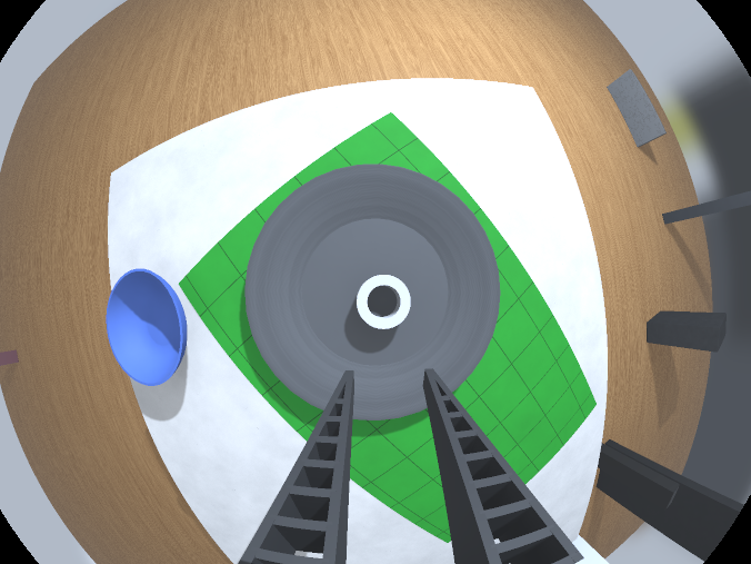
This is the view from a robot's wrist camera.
Sideways and up-down adjustment to point the claw at the plate at (353,247) in centimetres? Leave out the unit. Count right and up as positive.
Answer: -2.7, 4.1
Need the left-right offset of the bowl at (146,327) wrt the fingertips. (in centimetres) Leave out the unit. Use signs: + is right.
Answer: -28.8
Does the end effector need a leftward or rightward shift to align with the spot at pixel (220,215)?
Answer: left
The distance from the gripper fingertips to the roll of tape at (401,302) is what in centimetres? Leave out the unit.
Answer: 12.1
Depth of the bowl at (146,327) from the viewer in centimetres? Leave out the unit.
Answer: 25.0
